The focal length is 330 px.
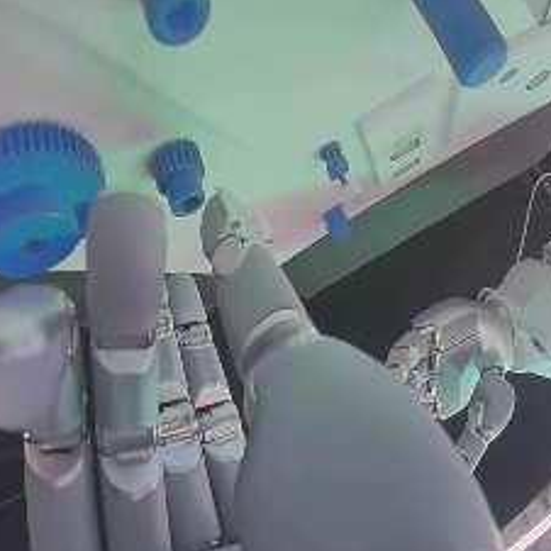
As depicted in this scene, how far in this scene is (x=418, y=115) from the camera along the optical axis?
0.225 meters

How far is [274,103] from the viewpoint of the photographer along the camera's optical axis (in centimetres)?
15.9

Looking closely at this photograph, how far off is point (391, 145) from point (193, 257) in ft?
0.576

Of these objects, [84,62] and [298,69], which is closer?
[84,62]

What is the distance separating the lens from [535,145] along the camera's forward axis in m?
0.463

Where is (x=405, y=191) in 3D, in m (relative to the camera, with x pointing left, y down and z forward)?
(-0.164, -0.089, 0.400)

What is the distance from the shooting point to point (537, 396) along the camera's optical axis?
3.537 ft

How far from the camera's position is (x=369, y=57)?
0.152 metres

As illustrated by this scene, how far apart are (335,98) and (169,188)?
0.097 meters

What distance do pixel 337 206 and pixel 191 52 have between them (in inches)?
9.44

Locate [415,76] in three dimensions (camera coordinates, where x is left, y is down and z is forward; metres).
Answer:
(-0.082, -0.098, 0.178)

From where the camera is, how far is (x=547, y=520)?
165.2cm

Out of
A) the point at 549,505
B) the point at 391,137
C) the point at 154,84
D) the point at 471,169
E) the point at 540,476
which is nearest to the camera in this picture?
the point at 154,84

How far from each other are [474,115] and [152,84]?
26.9 centimetres

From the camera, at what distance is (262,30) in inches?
4.56

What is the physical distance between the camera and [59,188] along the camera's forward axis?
0.105 meters

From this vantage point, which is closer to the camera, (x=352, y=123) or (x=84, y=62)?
(x=84, y=62)

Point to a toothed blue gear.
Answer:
[20,196]
